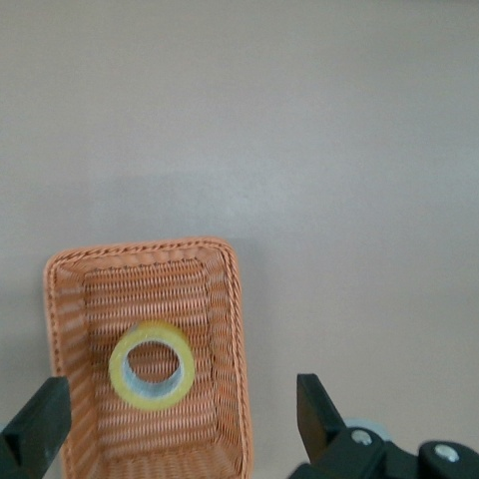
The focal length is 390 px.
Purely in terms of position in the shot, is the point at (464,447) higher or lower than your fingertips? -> lower
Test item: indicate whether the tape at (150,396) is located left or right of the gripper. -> left
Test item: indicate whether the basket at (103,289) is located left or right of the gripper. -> left
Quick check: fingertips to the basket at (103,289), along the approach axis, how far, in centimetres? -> 37.3
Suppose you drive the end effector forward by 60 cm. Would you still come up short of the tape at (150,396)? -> nope
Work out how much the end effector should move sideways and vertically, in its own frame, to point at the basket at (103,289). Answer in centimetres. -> 13.3 left; 5.2 down
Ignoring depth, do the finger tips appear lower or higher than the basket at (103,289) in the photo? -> lower
